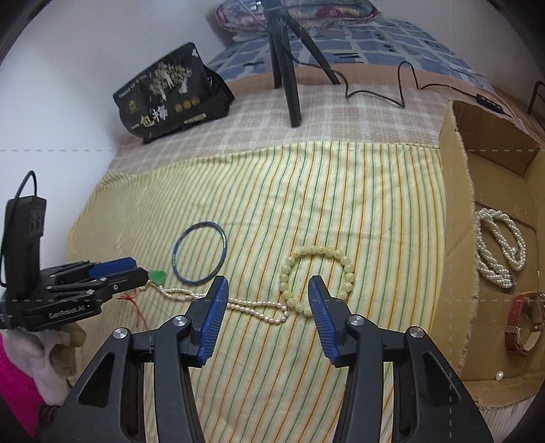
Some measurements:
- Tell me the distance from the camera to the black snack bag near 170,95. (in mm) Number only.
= 294
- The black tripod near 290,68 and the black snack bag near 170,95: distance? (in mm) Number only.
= 220
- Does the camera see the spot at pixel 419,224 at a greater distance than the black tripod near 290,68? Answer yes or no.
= no
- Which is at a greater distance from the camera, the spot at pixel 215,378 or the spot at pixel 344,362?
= spot at pixel 215,378
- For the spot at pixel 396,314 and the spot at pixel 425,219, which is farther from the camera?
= spot at pixel 425,219
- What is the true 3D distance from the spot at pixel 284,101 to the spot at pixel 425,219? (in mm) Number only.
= 267
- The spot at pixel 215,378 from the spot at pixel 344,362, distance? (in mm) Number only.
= 140
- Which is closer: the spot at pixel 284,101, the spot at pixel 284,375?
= spot at pixel 284,375
